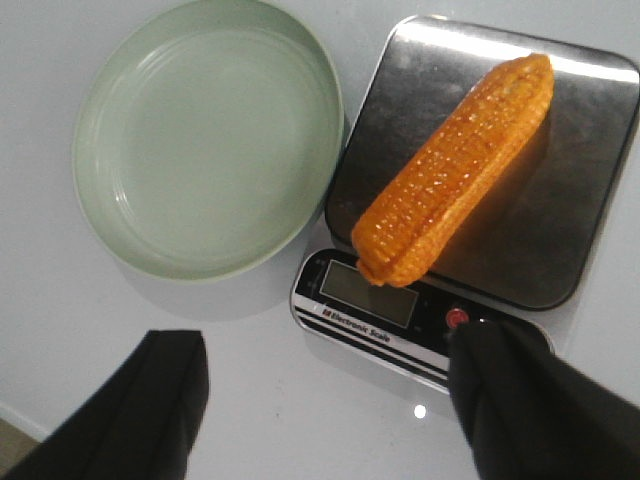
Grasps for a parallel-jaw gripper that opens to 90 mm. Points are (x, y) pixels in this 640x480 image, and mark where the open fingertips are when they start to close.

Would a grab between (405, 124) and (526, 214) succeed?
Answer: Yes

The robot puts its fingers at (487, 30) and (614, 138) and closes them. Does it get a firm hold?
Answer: No

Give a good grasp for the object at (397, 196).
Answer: [[408, 146], [505, 209]]

